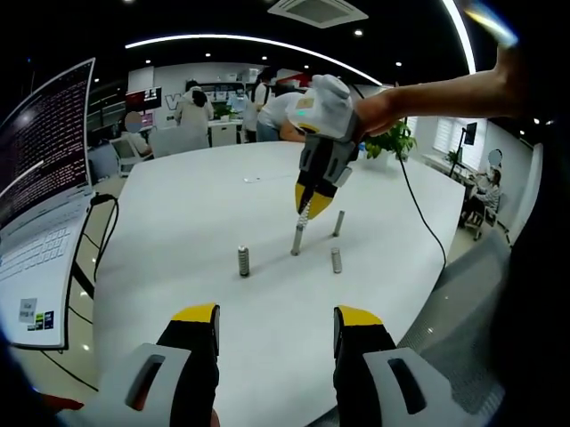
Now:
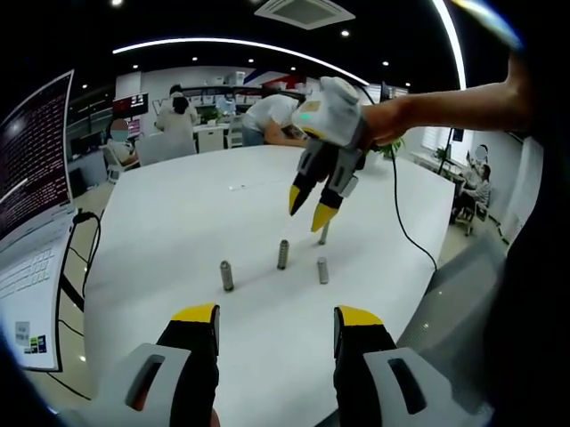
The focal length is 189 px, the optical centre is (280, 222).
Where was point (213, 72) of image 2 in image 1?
[226, 68]
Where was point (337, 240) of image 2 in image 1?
[351, 232]
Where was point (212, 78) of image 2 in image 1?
[225, 75]
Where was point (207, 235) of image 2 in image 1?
[222, 224]
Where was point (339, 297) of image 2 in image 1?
[351, 288]
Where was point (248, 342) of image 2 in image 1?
[260, 327]
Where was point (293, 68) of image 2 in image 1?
[306, 67]
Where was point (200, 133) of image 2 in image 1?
[214, 128]
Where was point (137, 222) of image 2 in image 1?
[151, 211]
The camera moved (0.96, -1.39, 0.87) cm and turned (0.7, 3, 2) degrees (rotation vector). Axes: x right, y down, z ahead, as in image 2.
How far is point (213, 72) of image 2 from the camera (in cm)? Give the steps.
In image 1: (226, 68)
Lens distortion: too large to triangulate
Depth: about 408.6 cm
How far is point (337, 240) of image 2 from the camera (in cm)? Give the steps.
In image 1: (351, 232)
Lens distortion: small
With the camera's turn undone = (351, 232) rotated by (-0.7, -3, -2) degrees = (340, 232)
Disparity in y = 232 - 240 = -8 px, too small to triangulate
Depth: about 39.9 cm
